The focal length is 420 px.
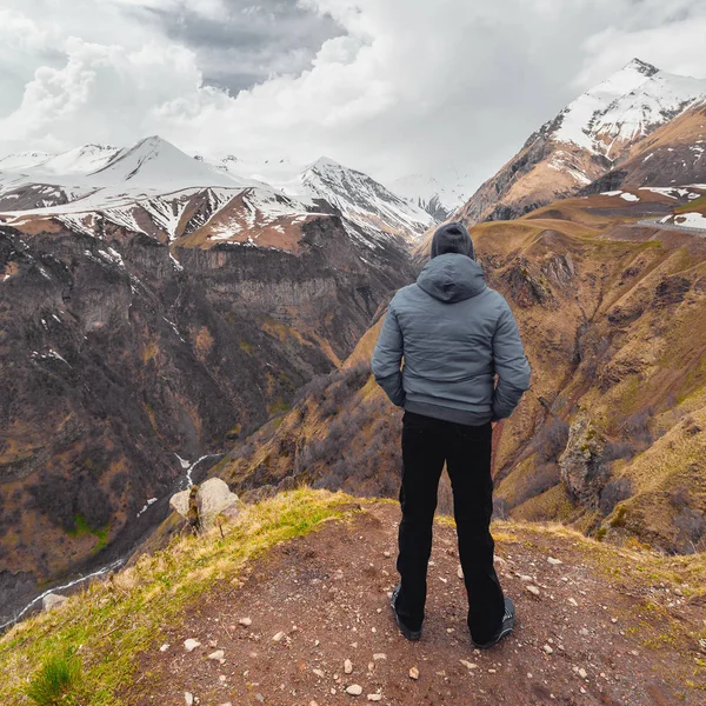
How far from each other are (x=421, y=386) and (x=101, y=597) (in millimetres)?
5797

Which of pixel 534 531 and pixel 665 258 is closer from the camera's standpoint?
pixel 534 531

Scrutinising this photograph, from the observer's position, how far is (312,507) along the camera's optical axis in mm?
7996

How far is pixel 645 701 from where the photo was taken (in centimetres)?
383

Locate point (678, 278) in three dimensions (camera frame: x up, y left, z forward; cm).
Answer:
(797, -3471, 4478)

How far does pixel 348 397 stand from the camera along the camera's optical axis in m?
77.4

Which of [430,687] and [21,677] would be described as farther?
[21,677]

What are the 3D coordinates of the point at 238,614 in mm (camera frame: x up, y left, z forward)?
(-3048, 1336, 4887)

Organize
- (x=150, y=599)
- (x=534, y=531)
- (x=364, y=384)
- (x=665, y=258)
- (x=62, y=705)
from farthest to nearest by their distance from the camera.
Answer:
(x=364, y=384) → (x=665, y=258) → (x=534, y=531) → (x=150, y=599) → (x=62, y=705)

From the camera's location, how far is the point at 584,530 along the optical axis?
59.1ft

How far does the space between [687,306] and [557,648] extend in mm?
48639

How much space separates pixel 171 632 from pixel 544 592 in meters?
4.56

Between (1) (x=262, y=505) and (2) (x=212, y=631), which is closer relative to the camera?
(2) (x=212, y=631)

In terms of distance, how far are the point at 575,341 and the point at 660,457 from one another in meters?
38.6

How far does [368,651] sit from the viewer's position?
168 inches

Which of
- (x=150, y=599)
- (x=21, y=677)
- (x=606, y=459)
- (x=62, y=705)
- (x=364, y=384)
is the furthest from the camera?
(x=364, y=384)

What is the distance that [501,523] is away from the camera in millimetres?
8320

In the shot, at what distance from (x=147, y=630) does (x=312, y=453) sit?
198 ft

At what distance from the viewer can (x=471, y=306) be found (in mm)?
3986

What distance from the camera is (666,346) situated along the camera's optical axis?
3934 cm

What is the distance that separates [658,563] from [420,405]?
5.47 m

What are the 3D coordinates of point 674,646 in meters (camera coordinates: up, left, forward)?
(-3.14, -3.44, 4.48)

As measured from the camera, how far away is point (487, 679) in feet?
12.9
